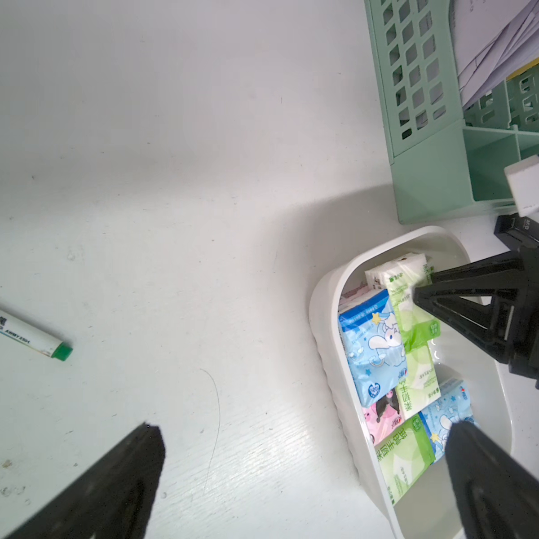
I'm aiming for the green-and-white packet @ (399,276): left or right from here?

right

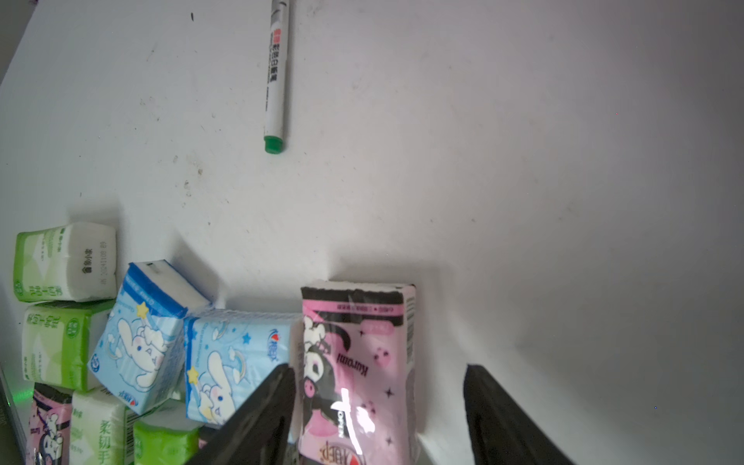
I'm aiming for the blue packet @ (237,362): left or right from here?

left

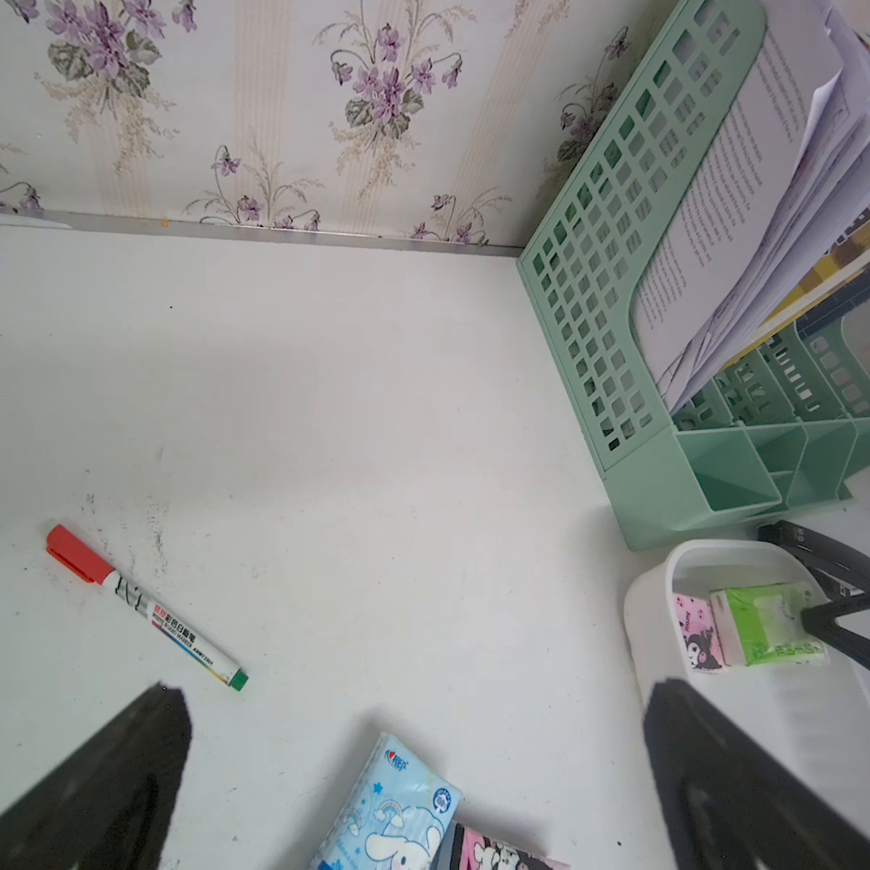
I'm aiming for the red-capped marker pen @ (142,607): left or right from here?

left

